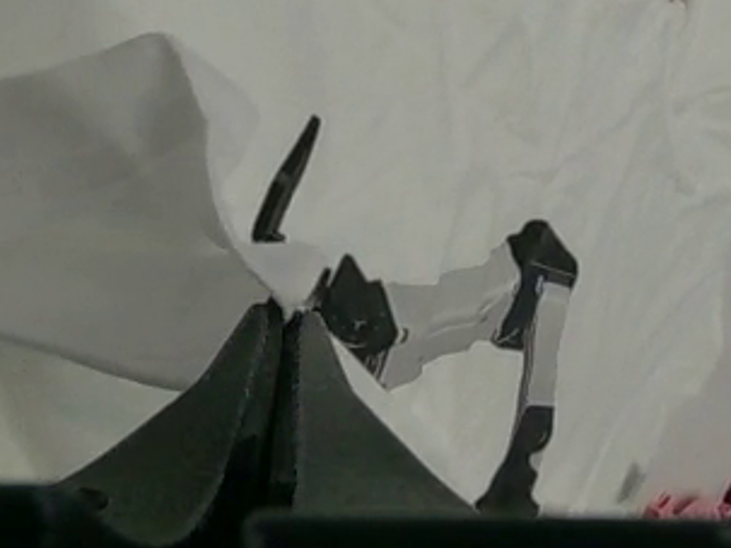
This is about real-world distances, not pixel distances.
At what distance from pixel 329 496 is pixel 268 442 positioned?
0.016 metres

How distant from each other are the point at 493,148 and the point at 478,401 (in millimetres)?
124

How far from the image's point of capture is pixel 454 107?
37.0cm

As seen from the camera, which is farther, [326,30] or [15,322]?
[326,30]

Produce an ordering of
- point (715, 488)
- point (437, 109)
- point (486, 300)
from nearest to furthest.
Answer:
1. point (437, 109)
2. point (486, 300)
3. point (715, 488)

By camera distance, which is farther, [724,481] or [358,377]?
[724,481]

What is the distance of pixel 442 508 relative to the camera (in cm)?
8.4

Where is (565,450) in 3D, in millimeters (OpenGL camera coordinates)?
(113, -99, -547)

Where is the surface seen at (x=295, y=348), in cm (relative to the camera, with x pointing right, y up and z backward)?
(-0.9, -1.0, -12.3)

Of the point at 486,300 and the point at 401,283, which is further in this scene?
the point at 486,300

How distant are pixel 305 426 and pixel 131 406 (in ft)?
0.618

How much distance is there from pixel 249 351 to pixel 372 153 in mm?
225

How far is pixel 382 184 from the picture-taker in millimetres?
347

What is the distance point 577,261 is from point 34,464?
314mm

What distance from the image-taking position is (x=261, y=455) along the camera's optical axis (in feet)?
0.292

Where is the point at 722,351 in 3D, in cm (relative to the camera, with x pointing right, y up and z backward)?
(27.1, -5.8, -73.2)

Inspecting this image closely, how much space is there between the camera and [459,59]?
0.363m

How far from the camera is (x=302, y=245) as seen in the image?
0.321 m

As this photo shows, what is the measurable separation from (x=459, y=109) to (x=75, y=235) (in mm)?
199

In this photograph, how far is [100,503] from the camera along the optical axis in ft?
0.240

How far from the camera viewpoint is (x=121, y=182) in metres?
0.209

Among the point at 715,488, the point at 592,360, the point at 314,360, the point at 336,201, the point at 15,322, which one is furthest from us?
the point at 715,488

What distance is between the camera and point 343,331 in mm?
351
